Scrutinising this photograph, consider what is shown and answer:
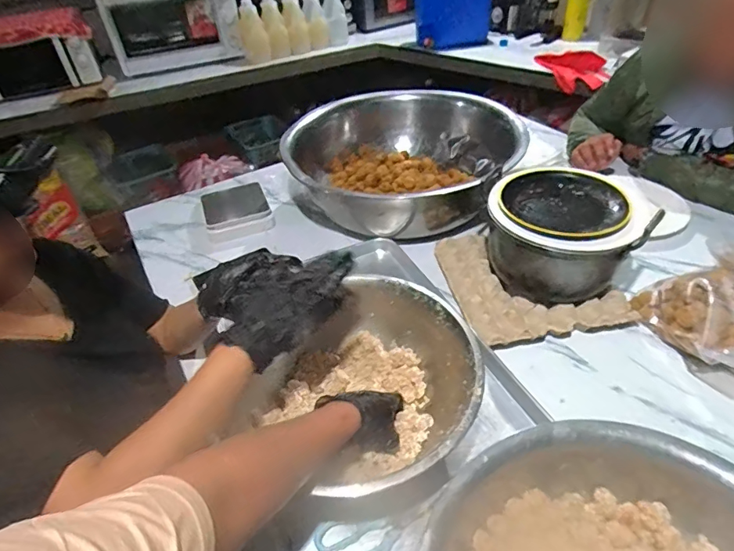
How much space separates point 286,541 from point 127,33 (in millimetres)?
2629

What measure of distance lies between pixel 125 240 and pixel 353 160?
1.54 meters

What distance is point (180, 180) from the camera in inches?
92.24

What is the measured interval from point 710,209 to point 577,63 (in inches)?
40.05

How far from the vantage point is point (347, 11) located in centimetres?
254.7

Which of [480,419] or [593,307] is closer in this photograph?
[480,419]

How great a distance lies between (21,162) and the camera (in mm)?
446

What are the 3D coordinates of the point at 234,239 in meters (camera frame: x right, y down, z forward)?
(-0.320, -0.088, 1.119)

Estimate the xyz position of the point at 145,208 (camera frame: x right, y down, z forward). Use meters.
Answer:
(-0.587, -0.178, 1.230)

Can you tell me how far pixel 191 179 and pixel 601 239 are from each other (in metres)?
2.07

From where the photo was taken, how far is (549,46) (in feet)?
7.20

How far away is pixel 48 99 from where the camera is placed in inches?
79.03

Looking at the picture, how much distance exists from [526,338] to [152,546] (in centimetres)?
62.3

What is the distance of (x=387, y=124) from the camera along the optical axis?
131.9 cm

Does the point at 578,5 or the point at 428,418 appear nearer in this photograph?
the point at 428,418

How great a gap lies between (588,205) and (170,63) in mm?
2273

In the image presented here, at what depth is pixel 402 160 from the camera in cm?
127.2

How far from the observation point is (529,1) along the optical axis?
2.23 meters

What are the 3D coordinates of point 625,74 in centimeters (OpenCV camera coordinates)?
(63.6, -49.4, 113.9)

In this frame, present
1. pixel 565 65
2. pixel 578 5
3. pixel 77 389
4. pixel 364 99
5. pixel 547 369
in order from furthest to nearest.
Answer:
pixel 578 5 > pixel 565 65 > pixel 364 99 > pixel 547 369 > pixel 77 389

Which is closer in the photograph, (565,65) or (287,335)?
(287,335)

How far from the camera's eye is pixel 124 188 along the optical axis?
90.85 inches

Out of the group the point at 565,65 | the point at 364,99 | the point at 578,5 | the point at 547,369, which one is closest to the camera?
the point at 547,369
